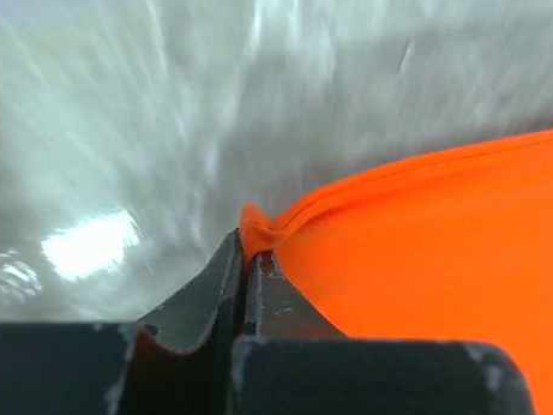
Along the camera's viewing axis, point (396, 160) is 13.0 in out.
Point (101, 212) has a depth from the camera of 11.0 in.
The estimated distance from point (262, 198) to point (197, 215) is 1.7 in.
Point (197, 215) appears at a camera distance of 11.6 in.
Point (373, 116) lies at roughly 12.8 in from the camera.
